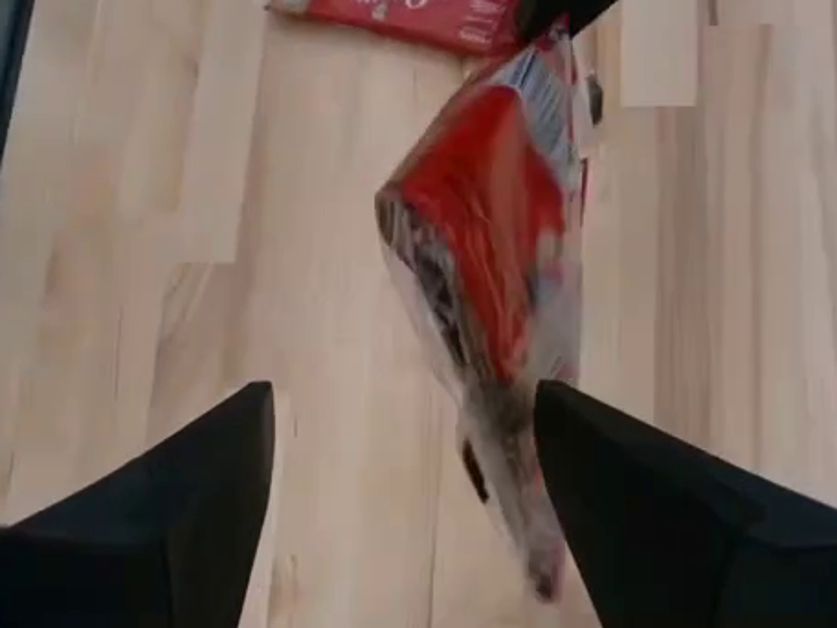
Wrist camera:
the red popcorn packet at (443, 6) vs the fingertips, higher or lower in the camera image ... higher
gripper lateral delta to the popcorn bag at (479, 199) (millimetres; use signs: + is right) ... +11
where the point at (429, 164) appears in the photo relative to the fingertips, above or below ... above
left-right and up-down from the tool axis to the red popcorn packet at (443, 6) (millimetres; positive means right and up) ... (+46, +99)
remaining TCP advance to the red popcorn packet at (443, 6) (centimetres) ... 32.7
